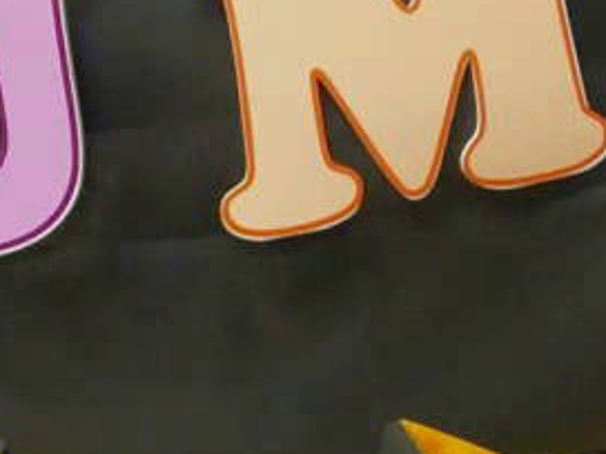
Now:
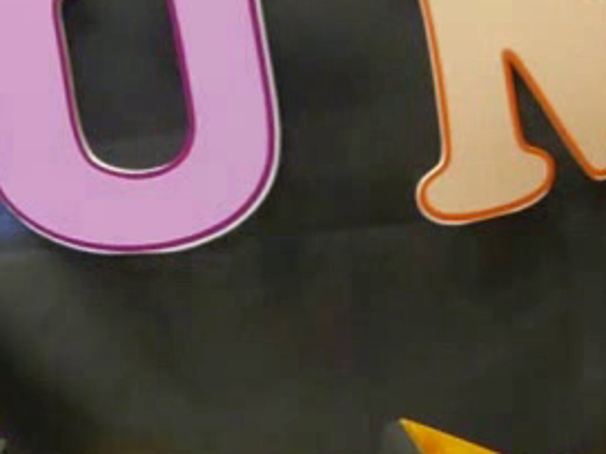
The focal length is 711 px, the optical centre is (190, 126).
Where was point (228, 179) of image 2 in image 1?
[38, 189]
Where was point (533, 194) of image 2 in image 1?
[341, 213]
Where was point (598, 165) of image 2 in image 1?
[411, 185]
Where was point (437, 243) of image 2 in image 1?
[246, 257]
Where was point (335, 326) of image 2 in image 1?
[146, 333]
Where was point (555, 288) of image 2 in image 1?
[368, 303]
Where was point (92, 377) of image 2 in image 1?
out of view
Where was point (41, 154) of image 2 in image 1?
out of view
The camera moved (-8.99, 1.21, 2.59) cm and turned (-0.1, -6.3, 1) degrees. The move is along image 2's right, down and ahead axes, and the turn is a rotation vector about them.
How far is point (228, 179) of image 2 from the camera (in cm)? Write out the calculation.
Same point in image 1: (38, 189)
Lens distortion: too large to triangulate
Depth by eye ≈ 56.4 cm
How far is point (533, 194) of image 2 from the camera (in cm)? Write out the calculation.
Same point in image 1: (341, 213)
Lens distortion: too large to triangulate
Depth by eye ≈ 52.4 cm
